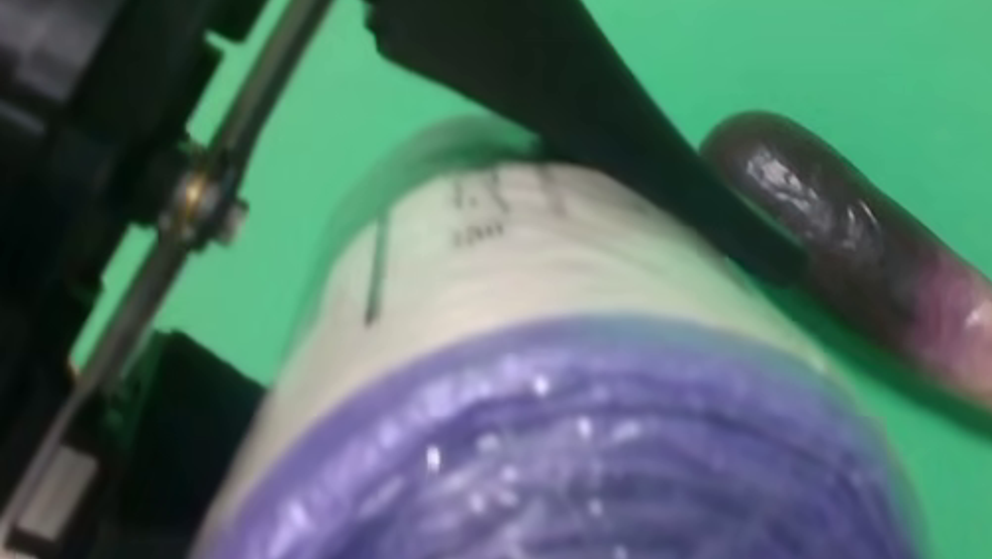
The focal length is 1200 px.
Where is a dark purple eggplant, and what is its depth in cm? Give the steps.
Position in the image: (892, 252)
Opposite edges: (902, 360), (976, 270)
Apparent size = √((976 - 902)² + (360 - 270)²) = 117 px
Physical size ≈ 3.4 cm
Depth = focal length × physical size / apparent size = 1200 × 3.4 / 117 = 34.9 cm
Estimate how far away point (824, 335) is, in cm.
39.6
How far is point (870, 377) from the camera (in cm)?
39.0
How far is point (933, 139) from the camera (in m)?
0.395
